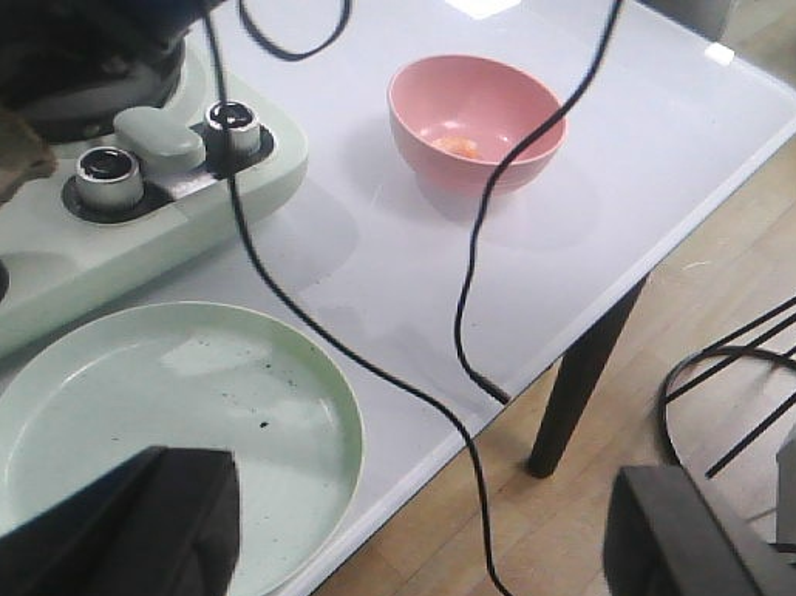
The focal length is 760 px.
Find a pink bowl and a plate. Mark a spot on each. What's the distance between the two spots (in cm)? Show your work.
Pink bowl: pixel (461, 108), depth ≈ 61.3 cm
Plate: pixel (221, 377), depth ≈ 43.6 cm
Difference in the image plane ≈ 25.2 cm
Depth difference = 61.3 - 43.6 = 17.7 cm
Total distance = √(difference in the image plane² + depth difference²) = √(25.2² + 17.7²) = 30.8 cm
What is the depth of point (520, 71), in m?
0.599
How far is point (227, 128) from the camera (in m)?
0.460
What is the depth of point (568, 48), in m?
0.755
